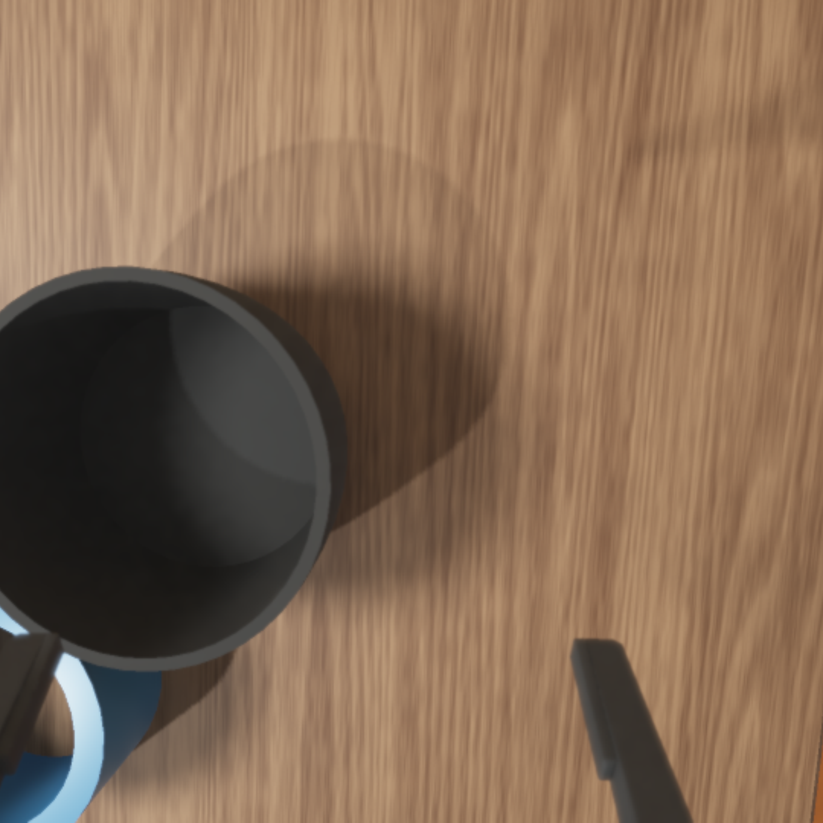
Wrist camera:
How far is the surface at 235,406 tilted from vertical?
90 degrees
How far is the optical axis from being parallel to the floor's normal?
9 degrees
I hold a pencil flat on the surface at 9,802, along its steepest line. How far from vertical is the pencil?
0 degrees
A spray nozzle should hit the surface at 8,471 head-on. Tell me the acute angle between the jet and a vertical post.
86 degrees
